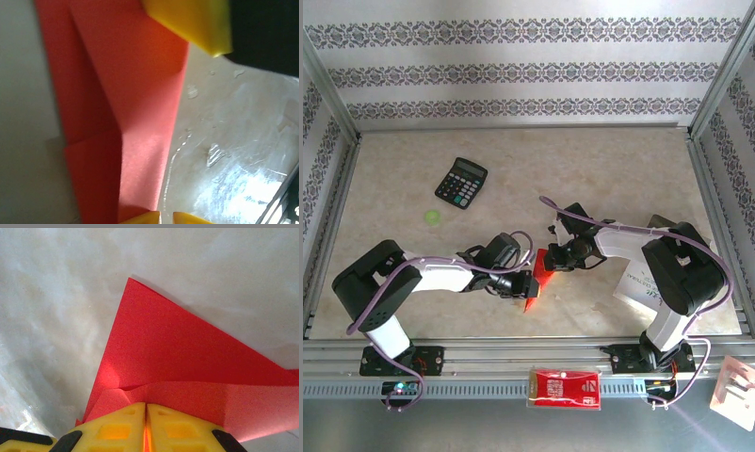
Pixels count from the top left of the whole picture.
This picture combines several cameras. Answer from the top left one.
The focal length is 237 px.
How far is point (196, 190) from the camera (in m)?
0.129
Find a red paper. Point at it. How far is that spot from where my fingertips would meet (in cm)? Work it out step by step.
Where the fingertips would meet: at (167, 223), depth ≈ 9.4 cm
Red paper: at (127, 99), depth ≈ 6.9 cm
Ahead = object depth - fingertip depth = 6.9 - 9.4 = -2.5 cm
Right of the fingertips ≈ -1.2 cm
Down from the fingertips ≈ -4.5 cm
Distance = sqrt(ahead^2 + right^2 + down^2) = sqrt((-2.5)^2 + (-1.2)^2 + (-4.5)^2) = 5.3 cm
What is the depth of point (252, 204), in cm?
19.4
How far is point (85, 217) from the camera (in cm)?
7.8
